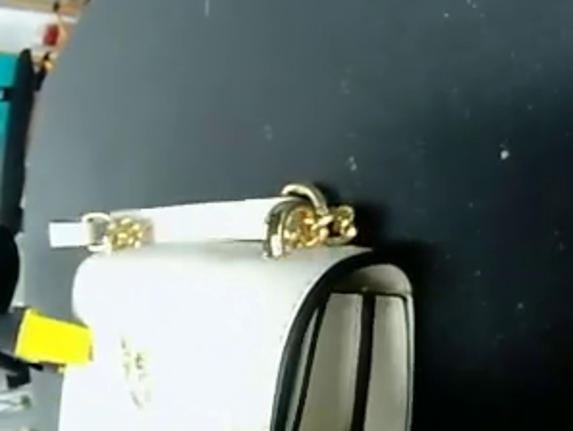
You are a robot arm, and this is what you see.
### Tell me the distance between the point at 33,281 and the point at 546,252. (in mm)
630 millimetres

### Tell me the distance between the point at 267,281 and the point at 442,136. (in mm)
65 millimetres

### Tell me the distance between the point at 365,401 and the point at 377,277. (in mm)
36 millimetres

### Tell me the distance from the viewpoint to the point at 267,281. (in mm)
110 millimetres

